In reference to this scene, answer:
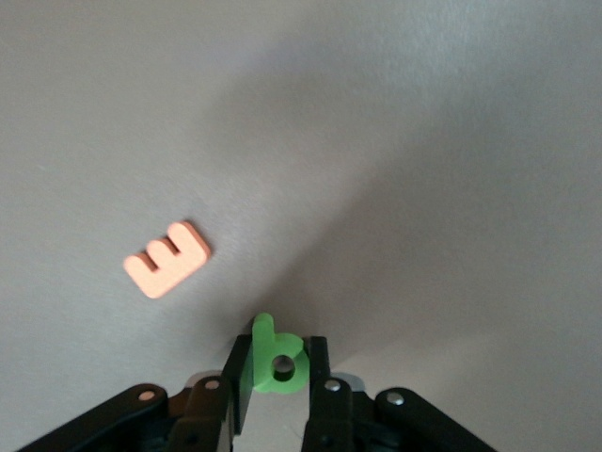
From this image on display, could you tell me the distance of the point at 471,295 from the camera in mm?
160

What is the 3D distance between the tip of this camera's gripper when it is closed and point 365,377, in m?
0.039

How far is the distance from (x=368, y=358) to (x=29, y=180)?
0.542 ft

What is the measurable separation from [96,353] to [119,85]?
11.7 centimetres

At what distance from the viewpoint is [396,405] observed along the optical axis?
106mm

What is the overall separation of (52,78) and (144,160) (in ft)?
0.159

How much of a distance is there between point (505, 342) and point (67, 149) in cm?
20.8

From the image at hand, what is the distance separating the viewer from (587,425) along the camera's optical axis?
6.65 inches

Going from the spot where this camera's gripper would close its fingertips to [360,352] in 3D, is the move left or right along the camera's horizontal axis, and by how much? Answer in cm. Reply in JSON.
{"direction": "right", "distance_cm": 3.6}

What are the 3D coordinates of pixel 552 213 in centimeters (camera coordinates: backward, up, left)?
(-15.6, 0.7, -10.7)

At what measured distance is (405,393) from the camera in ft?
0.364

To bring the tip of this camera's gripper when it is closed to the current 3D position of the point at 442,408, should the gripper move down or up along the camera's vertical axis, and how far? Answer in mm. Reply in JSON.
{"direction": "down", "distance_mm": 20}

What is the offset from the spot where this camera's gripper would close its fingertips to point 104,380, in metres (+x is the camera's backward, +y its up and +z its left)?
(0.000, -0.006, 0.080)

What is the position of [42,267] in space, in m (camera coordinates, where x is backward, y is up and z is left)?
(-0.157, -0.016, 0.114)

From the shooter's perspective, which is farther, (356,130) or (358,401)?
(356,130)

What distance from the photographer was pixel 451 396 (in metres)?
0.167

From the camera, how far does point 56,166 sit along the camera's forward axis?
152 mm

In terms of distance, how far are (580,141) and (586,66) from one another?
3.0 cm

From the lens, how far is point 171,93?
0.486 feet

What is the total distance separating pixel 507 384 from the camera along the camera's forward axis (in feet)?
0.545

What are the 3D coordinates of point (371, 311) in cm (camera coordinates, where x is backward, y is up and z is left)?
(-16.1, -3.6, -3.0)

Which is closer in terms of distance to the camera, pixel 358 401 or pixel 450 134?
pixel 358 401

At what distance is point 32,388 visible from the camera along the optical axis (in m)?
0.165

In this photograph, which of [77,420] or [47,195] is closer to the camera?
[77,420]

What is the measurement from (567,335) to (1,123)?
0.261 m
